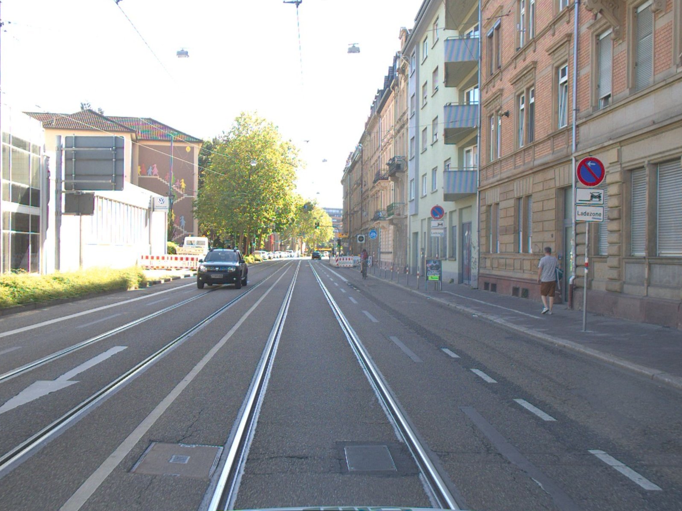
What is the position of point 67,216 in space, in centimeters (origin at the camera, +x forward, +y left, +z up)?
(3578, 1435, 195)

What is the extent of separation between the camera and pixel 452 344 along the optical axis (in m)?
12.0

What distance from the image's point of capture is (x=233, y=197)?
74.1 m

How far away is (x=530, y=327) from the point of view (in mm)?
14861

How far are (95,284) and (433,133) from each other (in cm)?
2387

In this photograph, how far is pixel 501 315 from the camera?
1750 centimetres

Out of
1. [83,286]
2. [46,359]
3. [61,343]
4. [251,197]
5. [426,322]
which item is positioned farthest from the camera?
[251,197]

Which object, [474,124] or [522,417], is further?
[474,124]

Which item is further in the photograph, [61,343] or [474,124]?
[474,124]

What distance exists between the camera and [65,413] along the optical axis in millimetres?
6205

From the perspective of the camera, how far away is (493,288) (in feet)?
91.1

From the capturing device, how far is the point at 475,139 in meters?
31.8

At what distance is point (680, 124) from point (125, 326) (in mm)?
11827

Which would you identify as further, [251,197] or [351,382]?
[251,197]

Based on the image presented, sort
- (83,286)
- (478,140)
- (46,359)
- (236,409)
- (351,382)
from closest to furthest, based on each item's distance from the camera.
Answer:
(236,409) → (351,382) → (46,359) → (83,286) → (478,140)

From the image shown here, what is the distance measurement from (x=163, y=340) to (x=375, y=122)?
6241 cm

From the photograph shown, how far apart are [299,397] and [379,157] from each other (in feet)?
205

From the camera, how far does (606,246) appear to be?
18.1 metres

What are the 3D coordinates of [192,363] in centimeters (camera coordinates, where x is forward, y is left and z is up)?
(913, 198, -137)

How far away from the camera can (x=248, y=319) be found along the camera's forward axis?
15.3 metres

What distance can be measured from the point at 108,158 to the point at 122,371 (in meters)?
27.7

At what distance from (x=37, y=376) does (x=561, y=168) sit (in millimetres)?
16732

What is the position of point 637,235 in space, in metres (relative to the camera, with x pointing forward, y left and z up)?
(16.53, -7.02, 0.44)
